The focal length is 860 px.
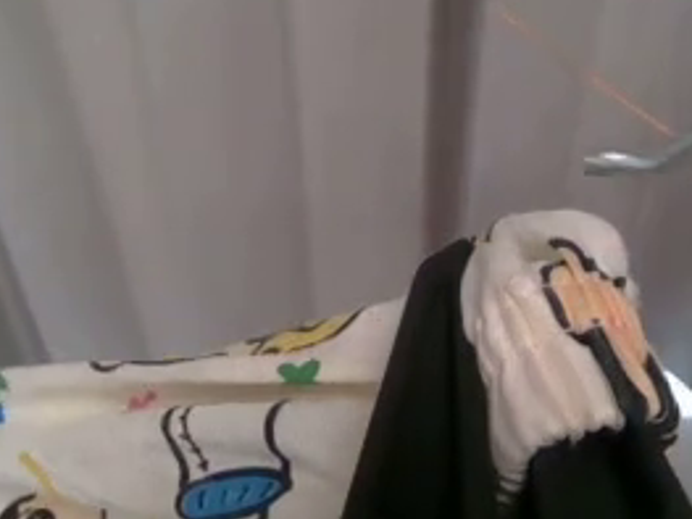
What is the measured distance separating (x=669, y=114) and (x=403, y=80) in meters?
0.362

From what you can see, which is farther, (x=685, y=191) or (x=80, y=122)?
(x=685, y=191)

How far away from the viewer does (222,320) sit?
1179 mm

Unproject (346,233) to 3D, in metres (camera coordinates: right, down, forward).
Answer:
(0.002, -0.034, 1.125)

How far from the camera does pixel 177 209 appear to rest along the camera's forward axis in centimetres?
105.2

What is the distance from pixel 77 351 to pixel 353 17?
607mm

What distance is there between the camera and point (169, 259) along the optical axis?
43.44 inches

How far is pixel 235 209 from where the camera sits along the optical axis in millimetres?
1065

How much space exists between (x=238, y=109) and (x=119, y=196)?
183mm

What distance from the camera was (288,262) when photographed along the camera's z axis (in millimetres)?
1139

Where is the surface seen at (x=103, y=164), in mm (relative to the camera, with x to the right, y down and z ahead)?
(-272, -107, 998)

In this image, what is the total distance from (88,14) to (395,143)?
1.216 feet

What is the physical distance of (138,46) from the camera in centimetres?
89.6

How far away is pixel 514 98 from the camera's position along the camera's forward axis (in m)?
1.022

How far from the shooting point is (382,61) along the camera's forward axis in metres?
0.955

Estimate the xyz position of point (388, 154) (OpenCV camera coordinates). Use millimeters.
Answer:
(53, -128, 1049)

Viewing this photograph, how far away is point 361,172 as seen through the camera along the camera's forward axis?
3.479 ft

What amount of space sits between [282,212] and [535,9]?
0.386 metres

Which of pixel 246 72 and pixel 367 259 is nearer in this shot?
pixel 246 72

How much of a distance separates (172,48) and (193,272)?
1.046 feet
